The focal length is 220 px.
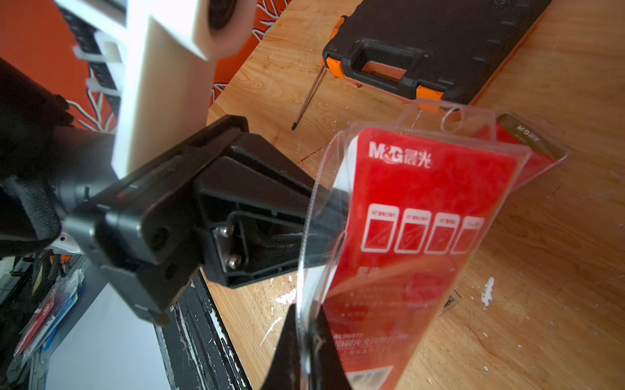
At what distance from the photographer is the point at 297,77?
519 mm

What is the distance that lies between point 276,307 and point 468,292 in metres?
0.250

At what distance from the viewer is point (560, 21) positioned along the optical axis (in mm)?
293

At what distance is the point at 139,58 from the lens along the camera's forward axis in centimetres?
6.8

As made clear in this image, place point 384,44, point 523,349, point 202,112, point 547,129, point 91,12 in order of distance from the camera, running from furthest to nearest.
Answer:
point 384,44 > point 547,129 > point 523,349 > point 202,112 > point 91,12

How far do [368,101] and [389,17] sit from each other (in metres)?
0.127

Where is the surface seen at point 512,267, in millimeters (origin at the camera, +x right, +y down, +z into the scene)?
(216, 76, 227)

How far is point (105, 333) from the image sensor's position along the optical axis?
50.1 cm

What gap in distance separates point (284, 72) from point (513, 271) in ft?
1.804

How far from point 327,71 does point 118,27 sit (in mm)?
457

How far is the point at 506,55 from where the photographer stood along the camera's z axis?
0.927 feet

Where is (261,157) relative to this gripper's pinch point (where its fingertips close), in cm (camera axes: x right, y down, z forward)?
(-2.4, -6.7, 2.0)

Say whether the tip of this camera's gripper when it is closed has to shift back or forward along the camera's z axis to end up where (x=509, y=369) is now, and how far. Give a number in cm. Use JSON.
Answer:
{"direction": "forward", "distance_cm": 10.8}

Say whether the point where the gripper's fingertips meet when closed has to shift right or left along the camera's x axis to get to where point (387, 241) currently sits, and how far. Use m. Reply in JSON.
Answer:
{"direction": "right", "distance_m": 0.035}

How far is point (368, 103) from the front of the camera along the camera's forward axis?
0.394 m

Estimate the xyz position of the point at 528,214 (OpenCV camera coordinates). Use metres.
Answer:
(0.242, 0.024, 0.237)

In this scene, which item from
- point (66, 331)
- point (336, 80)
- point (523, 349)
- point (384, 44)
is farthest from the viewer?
point (66, 331)

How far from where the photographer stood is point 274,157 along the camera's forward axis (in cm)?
11.9

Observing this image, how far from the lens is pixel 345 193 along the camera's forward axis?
0.090 meters

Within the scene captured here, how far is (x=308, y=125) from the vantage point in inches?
17.40

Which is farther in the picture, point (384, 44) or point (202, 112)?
point (384, 44)

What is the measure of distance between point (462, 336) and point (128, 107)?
1.041ft

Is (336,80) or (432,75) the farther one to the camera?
(336,80)

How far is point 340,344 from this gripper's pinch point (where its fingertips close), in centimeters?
2.8

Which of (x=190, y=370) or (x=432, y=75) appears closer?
(x=432, y=75)

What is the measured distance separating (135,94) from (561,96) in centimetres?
41.5

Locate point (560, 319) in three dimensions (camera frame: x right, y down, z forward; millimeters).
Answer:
(234, 111, 201)
